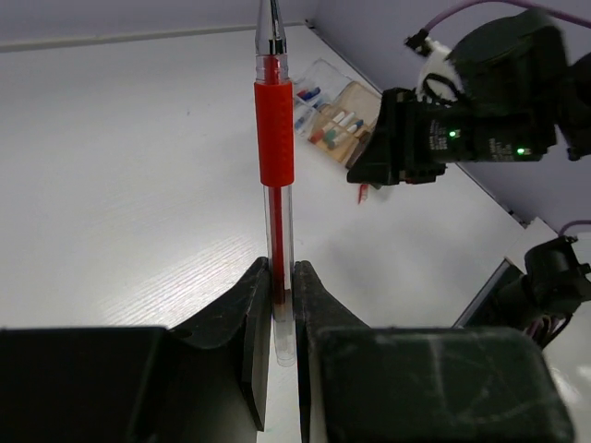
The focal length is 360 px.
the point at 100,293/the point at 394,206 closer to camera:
point at 100,293
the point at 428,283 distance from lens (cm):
54.9
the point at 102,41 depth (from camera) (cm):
60.0
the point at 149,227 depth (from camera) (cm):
43.7
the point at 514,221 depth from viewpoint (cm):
72.9
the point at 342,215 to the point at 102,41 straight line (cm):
49.6
